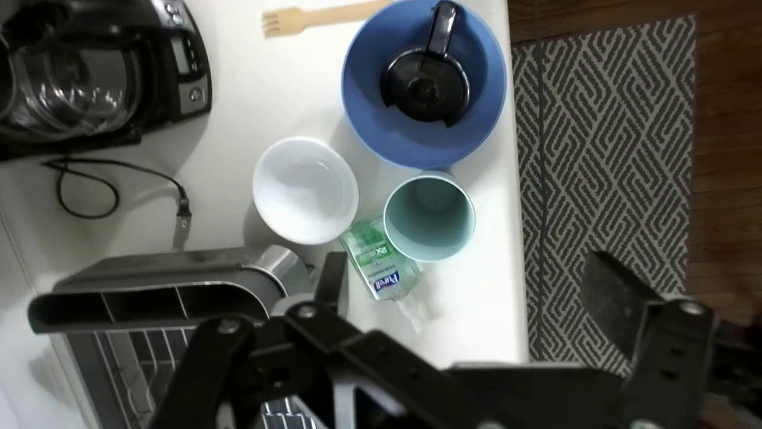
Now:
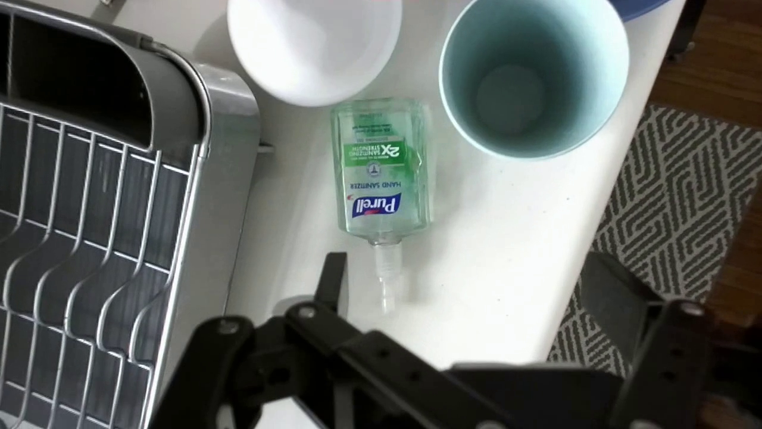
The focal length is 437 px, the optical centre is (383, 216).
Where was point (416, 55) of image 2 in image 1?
[371, 183]
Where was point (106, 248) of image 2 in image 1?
hidden
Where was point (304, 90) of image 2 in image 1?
[318, 234]
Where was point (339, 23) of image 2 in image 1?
[319, 183]
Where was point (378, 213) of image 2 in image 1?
[390, 285]
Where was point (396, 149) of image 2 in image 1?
[384, 248]
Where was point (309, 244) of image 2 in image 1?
[359, 310]
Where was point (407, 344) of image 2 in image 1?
[441, 343]
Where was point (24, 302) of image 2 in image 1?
hidden
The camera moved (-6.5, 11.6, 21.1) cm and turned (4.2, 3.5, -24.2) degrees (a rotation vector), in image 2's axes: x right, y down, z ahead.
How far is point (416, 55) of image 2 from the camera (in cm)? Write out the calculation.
Same point in image 1: (371, 183)
Lens distortion: small
Without the rotation = (371, 183) rotated by (-4.2, -3.5, 24.2) degrees = (353, 207)
Shift in y = 207 - 55 = 152 px
Pixels from centre = 207 - 216 = -9 px
Depth = (focal length × move down - pixels from centre × move ahead) / shift = (437 × 11.6 - (-9) × 21.1) / 152 = (5069.2 - (-189.9)) / 152 = 5259.1 / 152 = 34.6 cm
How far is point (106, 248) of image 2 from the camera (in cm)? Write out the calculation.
Same point in image 1: hidden, so can't triangulate
Depth ≈ 37.1 cm
